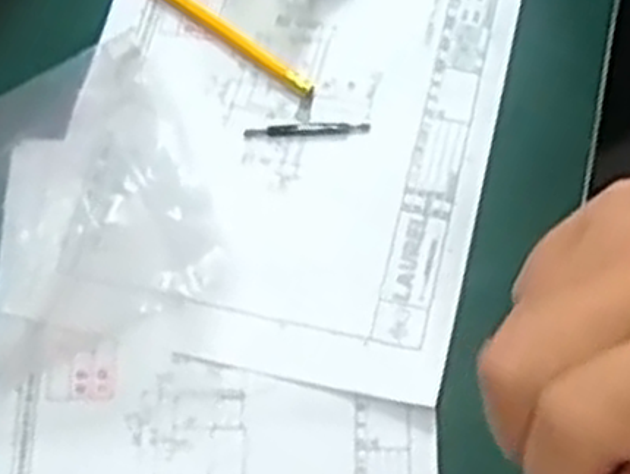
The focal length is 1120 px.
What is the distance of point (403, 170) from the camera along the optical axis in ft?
1.786

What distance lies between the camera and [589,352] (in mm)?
238

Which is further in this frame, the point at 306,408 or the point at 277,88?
the point at 277,88

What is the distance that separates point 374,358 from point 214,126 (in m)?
0.142

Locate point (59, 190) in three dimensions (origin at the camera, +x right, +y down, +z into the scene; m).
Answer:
(-0.124, -0.023, 0.545)

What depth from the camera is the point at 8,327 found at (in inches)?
20.91

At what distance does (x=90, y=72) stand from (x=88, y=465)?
0.608 feet

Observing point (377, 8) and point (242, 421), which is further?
point (377, 8)

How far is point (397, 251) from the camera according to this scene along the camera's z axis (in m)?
0.531

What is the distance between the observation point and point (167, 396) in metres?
0.517

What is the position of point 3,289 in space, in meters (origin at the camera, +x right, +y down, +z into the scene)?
(-0.148, 0.025, 0.536)

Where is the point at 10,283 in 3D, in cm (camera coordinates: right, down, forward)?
(-14.4, 2.2, 53.6)

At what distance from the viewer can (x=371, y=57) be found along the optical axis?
56.6 centimetres

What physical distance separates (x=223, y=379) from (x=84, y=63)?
166 millimetres

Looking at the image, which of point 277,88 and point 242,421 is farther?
point 277,88

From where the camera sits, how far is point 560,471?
24.1cm

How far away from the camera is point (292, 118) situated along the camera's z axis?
55.8 cm

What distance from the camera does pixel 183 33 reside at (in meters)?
0.576

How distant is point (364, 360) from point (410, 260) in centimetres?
5.3

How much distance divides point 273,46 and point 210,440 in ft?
0.658

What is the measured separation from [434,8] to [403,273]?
0.143 meters
